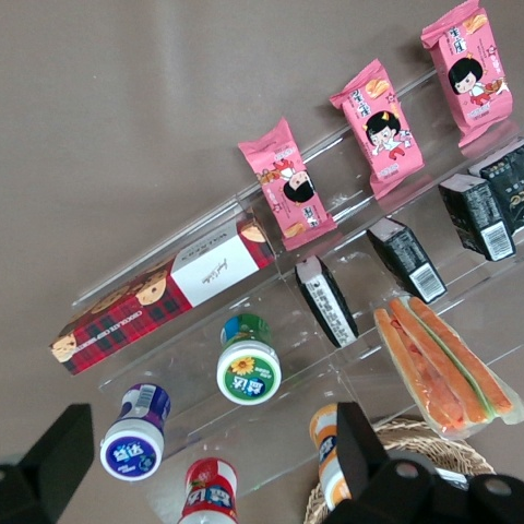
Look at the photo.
Q: narrower than 100 mm, the sandwich at (445, 365)? Yes or no?
A: yes
Q: Camera distance of the sandwich at (445, 365)?
A: 304 mm
Q: Please, the length of the sandwich at (445, 365)?
A: 120 mm
